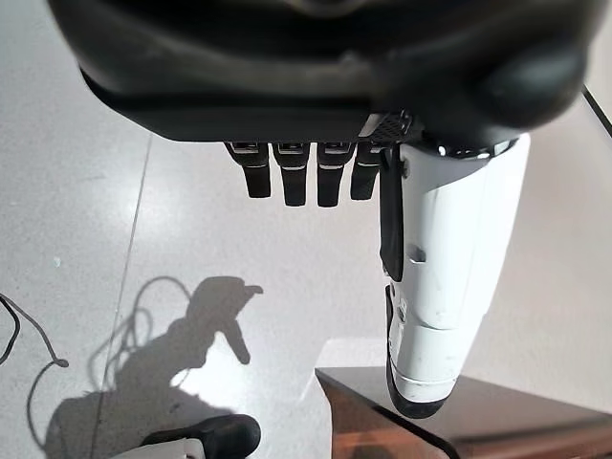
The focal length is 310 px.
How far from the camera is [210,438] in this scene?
48.8cm

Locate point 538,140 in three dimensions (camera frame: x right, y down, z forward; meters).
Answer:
(0.906, -0.345, 1.253)

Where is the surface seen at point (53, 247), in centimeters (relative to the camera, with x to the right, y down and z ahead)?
(-47.2, 3.9, 56.2)

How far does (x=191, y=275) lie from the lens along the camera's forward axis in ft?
2.025

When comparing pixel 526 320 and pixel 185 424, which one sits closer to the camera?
pixel 185 424

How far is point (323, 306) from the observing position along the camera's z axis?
2.227 feet

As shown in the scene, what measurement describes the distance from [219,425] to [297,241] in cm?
37.9

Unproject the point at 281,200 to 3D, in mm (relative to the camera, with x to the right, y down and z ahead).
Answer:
(-80, -61, 756)

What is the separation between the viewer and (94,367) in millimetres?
509

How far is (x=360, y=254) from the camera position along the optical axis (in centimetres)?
76.4

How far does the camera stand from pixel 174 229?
645 mm

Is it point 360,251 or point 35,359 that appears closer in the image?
point 35,359

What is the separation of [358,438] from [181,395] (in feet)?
1.083

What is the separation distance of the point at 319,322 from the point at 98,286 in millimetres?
424

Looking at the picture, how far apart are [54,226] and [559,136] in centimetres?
174.5

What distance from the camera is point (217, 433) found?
500 mm

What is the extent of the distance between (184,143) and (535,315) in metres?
1.029

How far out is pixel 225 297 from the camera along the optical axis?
2.036 feet

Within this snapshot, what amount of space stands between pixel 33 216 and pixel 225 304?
0.384 m

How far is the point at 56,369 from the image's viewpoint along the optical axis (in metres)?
0.494
